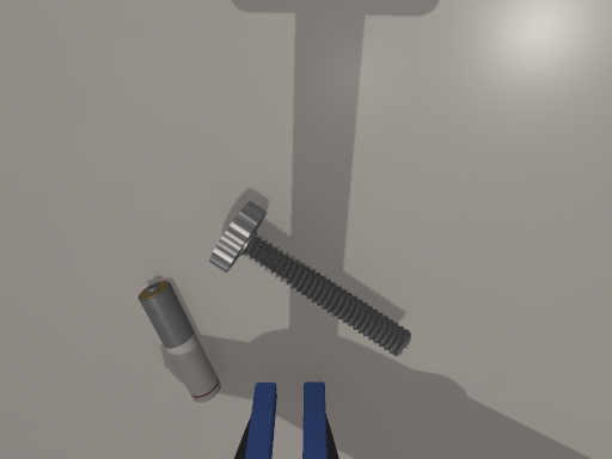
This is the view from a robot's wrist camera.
**Which one is less deep in the scene, the bolt at (x=305, y=280) or the spot at (x=67, y=427)?
[1] the spot at (x=67, y=427)
[2] the bolt at (x=305, y=280)**
2

**Between the spot at (x=67, y=427) and the spot at (x=428, y=209), what's the distance?
[1] 0.418 m
[2] 0.195 m**
2

**Determine whether the battery at (x=179, y=341) is positioned at a distance of less than 0.25 m from the camera.
[1] No
[2] Yes**
2

**Which is farther from the spot the photo was taken from, the spot at (x=199, y=104) or the spot at (x=213, y=294)?
[1] the spot at (x=199, y=104)
[2] the spot at (x=213, y=294)**
2

**Is it the spot at (x=68, y=313) or the spot at (x=428, y=209) that's farther from the camera?
[1] the spot at (x=428, y=209)
[2] the spot at (x=68, y=313)**
2

**Please tell me the depth of the spot at (x=56, y=2) as seen from the camera.
[1] 0.998 m
[2] 0.225 m
[3] 0.107 m
[4] 0.474 m**
3

**Check: the spot at (x=591, y=124) nearer than 0.05 m to camera?
[1] No
[2] Yes**
1

**If I drew a straight line from the spot at (x=199, y=104) to the battery at (x=179, y=341), how long would it be?
[1] 0.264 m
[2] 0.040 m
[3] 0.075 m
[4] 0.140 m**
3

